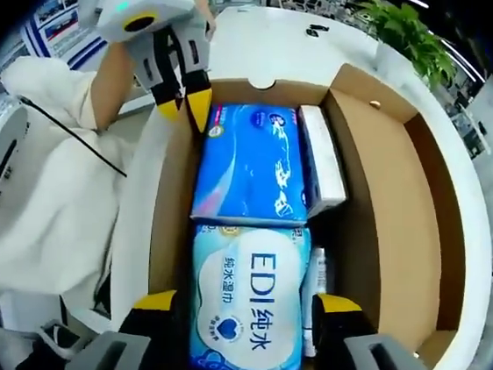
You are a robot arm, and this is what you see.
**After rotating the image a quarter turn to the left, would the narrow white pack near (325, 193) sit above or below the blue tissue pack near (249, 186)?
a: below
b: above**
b

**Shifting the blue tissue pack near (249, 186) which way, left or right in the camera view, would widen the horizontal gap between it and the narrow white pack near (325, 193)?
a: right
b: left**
b

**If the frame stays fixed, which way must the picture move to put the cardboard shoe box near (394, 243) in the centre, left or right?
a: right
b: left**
b

